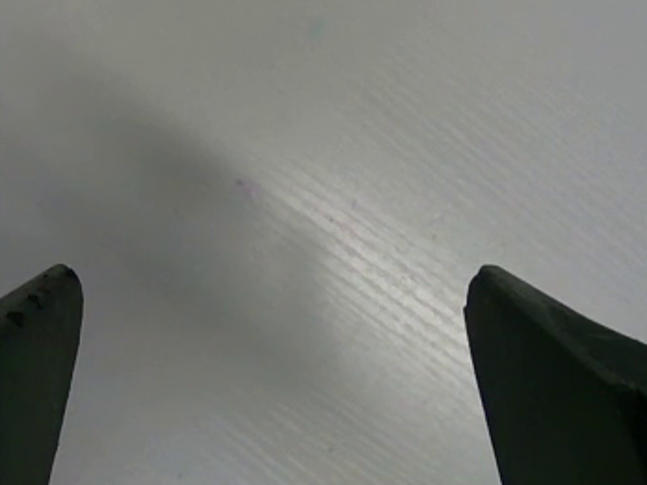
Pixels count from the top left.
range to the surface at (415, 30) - 287 mm
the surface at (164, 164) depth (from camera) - 277 mm
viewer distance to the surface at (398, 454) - 293 mm
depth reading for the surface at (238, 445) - 285 mm
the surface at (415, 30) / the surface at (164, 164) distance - 113 mm
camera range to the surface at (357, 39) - 285 mm
